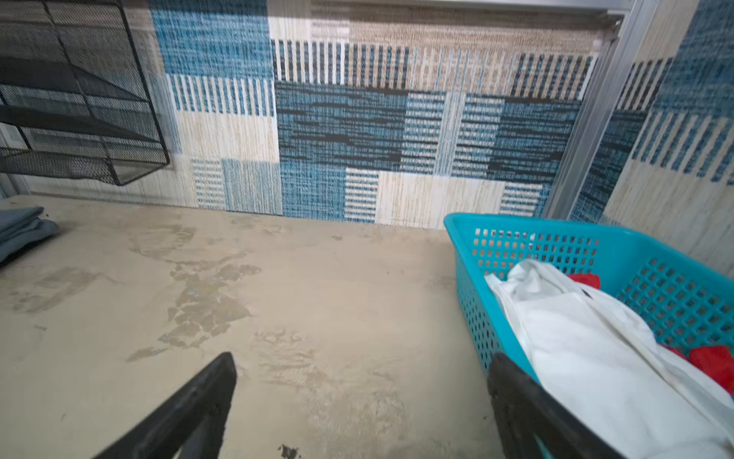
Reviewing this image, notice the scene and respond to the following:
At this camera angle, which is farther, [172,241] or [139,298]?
[172,241]

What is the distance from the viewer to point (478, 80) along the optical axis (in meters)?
0.450

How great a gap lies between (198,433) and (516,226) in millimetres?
377

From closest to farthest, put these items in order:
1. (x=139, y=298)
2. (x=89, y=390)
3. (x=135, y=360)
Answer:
(x=89, y=390) < (x=135, y=360) < (x=139, y=298)

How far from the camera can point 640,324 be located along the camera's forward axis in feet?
0.818

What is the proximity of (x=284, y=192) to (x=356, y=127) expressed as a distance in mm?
205

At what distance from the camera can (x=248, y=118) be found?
514 mm

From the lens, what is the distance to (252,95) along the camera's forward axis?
495 mm

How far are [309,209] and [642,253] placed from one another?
53.7 centimetres

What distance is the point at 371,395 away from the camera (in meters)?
0.240

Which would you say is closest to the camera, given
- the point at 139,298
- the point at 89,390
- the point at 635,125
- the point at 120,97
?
the point at 89,390

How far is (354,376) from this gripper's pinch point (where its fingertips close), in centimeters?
18.3

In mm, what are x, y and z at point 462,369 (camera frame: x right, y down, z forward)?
(105, 139, 269)

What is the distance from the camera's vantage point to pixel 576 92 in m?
0.442

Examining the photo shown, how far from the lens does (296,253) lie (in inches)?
17.18

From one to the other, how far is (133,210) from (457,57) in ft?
2.279

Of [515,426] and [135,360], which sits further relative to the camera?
[135,360]

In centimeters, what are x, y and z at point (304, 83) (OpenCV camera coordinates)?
(-11.0, -25.1, 48.0)

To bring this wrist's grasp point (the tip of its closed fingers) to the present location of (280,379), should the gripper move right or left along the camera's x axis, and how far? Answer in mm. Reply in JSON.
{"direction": "left", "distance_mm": 78}

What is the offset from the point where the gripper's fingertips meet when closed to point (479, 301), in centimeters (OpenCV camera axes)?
(9.5, 0.6, 11.4)

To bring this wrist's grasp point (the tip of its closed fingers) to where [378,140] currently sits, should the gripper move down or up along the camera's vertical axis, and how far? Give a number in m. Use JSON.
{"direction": "up", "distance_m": 0.210}

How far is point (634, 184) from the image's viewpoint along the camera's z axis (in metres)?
0.372

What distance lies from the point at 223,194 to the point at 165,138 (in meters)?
0.154

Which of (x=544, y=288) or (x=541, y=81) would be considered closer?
(x=544, y=288)

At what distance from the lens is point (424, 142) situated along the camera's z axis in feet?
1.647

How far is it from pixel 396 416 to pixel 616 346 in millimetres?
183

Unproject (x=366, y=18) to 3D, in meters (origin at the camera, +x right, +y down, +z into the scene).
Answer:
(0.005, -0.326, 0.429)
